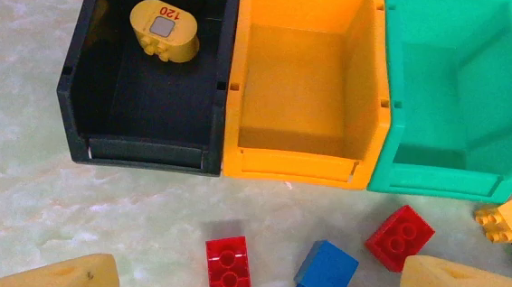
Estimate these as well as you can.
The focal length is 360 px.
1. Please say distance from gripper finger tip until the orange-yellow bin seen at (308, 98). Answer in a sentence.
It's 26.6 centimeters.
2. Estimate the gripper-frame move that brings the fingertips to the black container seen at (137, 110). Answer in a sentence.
Using the gripper's own axes, the move from the fingertips to the black container seen at (137, 110) is 11.4 centimeters left, 6.5 centimeters down and 23.0 centimeters forward.
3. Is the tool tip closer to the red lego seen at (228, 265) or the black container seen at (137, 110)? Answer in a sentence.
That's the red lego.
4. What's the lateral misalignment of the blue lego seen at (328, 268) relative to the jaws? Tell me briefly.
Roughly 5.3 centimeters right for the blue lego seen at (328, 268).
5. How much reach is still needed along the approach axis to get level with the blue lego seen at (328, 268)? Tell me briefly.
12.2 centimeters or so.
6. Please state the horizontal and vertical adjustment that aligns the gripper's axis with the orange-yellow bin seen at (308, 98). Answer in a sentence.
In the gripper's frame, pointing the fingers straight at the orange-yellow bin seen at (308, 98) calls for a shift of 4.5 centimeters right and 6.2 centimeters down.
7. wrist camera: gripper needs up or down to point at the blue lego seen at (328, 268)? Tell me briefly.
Looks like down.
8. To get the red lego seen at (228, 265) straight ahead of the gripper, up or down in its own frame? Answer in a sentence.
In gripper coordinates, the vertical direction toward the red lego seen at (228, 265) is down.
